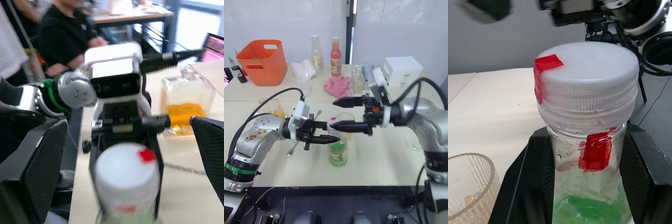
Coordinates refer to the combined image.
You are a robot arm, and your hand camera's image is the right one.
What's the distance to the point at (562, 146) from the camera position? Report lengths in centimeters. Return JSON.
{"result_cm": 7.2}

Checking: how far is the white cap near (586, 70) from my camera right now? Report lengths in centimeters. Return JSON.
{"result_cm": 6.0}

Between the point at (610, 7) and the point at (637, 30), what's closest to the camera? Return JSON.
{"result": "point at (610, 7)"}

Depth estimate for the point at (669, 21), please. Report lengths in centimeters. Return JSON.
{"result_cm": 24.3}

